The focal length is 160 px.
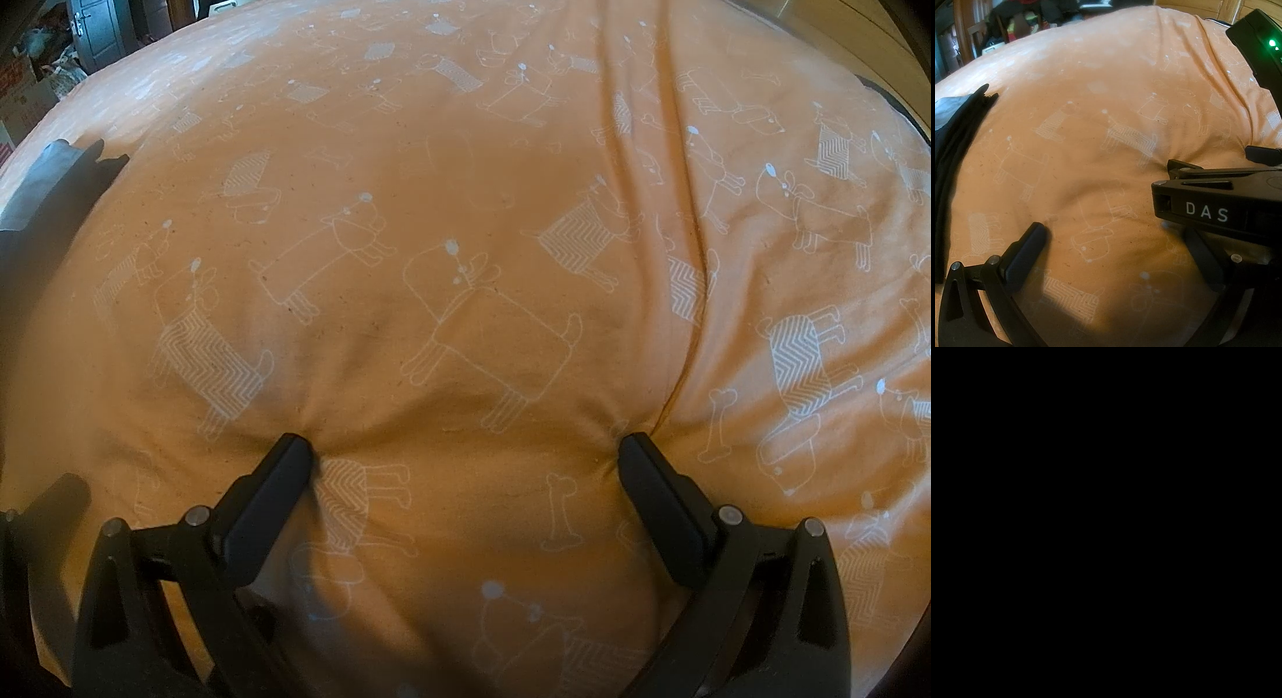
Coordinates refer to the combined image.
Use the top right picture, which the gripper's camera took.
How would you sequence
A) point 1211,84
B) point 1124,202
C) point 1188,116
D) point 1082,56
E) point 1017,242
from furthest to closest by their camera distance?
point 1082,56 → point 1211,84 → point 1188,116 → point 1124,202 → point 1017,242

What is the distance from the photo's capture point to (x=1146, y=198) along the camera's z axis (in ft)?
0.355

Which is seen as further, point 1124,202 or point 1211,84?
point 1211,84

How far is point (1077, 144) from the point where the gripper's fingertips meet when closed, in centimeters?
6.9

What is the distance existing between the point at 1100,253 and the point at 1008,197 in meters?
0.078

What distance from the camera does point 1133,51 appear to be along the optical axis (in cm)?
25.4

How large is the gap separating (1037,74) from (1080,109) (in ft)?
0.537

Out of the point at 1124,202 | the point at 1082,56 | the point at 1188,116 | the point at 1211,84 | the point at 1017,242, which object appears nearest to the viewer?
the point at 1017,242

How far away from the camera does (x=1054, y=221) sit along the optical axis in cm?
10.0

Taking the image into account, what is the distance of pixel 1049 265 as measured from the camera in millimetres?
85

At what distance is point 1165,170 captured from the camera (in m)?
0.117

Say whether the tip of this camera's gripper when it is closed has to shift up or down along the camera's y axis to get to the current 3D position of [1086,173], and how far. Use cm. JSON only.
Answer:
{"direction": "up", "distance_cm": 3.8}

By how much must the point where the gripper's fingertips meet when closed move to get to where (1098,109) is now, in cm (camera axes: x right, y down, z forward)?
(-1.6, -10.2, 2.7)

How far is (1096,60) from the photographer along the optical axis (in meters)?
0.246

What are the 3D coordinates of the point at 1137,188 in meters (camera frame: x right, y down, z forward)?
(0.020, 0.010, 0.111)

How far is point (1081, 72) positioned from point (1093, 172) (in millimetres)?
191

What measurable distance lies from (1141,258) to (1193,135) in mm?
112

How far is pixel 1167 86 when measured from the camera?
18.2 cm

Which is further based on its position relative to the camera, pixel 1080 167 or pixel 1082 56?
pixel 1082 56

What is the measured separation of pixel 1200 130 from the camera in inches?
5.27

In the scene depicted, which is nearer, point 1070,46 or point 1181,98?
point 1181,98

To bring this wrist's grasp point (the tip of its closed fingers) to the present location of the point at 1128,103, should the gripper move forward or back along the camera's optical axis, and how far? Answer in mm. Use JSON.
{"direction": "forward", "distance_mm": 35}

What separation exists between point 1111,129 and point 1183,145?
0.210ft

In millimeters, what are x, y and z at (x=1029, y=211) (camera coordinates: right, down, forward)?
(-54, 26, 101)

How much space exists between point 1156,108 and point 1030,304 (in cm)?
20.0

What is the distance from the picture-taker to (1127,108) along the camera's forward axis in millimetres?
159

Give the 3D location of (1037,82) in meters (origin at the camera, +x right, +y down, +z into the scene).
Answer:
(-0.112, -0.141, 0.211)
